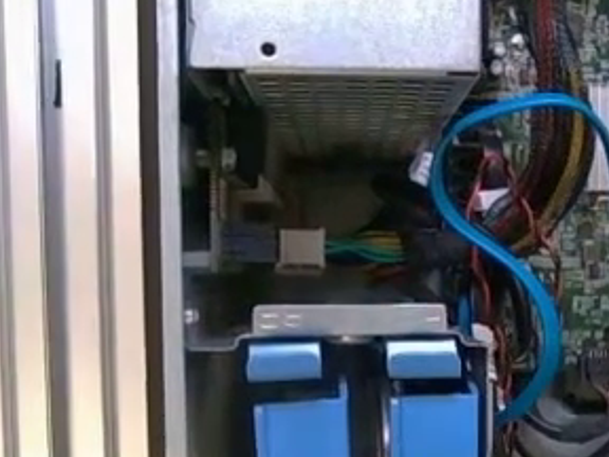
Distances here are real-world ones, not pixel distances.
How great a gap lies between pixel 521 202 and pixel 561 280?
0.066 m

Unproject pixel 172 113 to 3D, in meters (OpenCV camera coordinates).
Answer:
(-0.026, -0.023, 0.181)

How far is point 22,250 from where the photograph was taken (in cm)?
35.0

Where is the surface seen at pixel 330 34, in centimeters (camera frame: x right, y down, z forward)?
(0.6, -4.1, 18.4)

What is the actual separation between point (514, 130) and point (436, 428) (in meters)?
0.140

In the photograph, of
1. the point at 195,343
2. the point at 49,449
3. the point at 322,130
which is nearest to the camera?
the point at 195,343

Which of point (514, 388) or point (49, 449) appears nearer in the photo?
point (514, 388)

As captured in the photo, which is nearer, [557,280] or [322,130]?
[322,130]

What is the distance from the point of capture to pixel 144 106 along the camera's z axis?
184 mm

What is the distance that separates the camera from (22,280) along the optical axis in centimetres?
34.9

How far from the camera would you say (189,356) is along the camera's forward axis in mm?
183

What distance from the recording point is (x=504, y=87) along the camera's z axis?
11.78 inches

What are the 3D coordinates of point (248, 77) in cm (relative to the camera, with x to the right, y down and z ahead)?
(-1.2, -3.2, 19.1)

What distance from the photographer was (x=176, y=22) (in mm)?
183

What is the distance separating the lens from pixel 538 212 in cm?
26.8

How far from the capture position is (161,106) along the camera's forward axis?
0.181m

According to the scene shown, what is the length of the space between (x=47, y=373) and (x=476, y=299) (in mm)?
181

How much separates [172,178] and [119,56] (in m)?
0.190

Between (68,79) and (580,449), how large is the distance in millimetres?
254

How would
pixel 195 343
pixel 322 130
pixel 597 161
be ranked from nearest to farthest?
1. pixel 195 343
2. pixel 322 130
3. pixel 597 161

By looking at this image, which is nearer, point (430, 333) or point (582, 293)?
point (430, 333)

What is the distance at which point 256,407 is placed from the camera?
19.0 centimetres

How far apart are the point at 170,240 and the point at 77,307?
0.182 m
